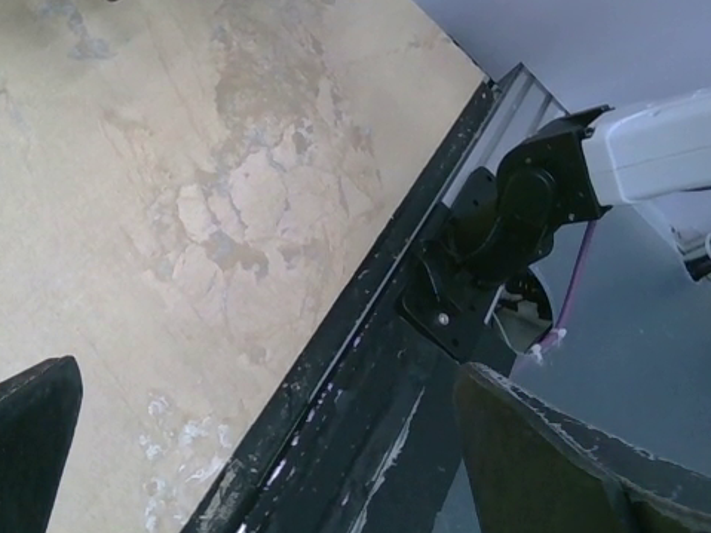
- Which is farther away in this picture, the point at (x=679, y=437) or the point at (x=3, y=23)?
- The point at (x=679, y=437)
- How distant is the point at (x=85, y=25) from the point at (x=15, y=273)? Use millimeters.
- 197 mm
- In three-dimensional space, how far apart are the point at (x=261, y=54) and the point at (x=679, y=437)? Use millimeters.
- 513 mm
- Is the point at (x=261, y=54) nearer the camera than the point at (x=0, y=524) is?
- No
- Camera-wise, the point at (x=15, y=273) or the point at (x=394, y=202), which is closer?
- The point at (x=15, y=273)
